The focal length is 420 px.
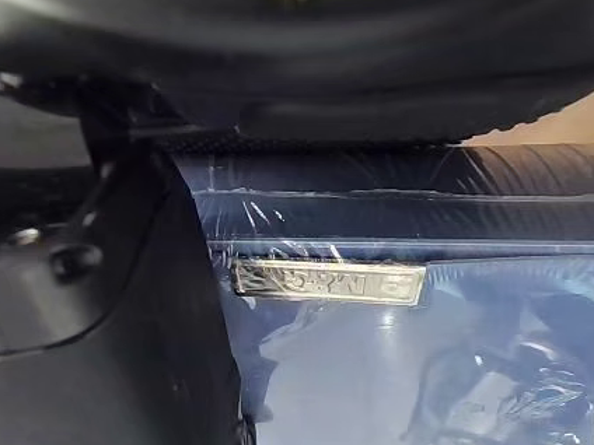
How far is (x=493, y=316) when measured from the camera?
0.096 meters

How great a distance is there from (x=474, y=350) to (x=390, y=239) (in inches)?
1.40

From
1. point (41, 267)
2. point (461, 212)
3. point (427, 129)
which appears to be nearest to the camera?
point (41, 267)

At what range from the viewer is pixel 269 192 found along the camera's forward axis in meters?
0.098

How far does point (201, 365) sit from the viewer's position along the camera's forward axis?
0.217 ft

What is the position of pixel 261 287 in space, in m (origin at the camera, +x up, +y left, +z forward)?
(-0.015, 0.008, 0.093)

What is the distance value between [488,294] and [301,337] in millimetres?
42

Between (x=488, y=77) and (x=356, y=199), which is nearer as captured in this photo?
(x=488, y=77)

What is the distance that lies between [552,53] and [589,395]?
8.9cm

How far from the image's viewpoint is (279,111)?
0.058 m

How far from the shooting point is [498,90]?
0.059 m

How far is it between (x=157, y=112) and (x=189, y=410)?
0.044 m

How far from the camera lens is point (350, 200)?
97 millimetres

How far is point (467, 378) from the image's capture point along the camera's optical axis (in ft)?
0.341

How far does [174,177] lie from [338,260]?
0.132ft

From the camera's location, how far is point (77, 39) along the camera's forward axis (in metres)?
0.043

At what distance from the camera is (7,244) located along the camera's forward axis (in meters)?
0.043

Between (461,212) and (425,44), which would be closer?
(425,44)

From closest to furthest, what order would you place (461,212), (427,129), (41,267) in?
1. (41,267)
2. (427,129)
3. (461,212)

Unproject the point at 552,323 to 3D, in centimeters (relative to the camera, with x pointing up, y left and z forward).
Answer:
(-2.2, -5.5, 9.5)

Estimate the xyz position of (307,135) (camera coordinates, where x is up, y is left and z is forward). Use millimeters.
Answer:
(13, -1, 64)

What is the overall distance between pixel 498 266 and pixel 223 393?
6.2cm

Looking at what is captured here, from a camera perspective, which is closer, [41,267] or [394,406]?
[41,267]
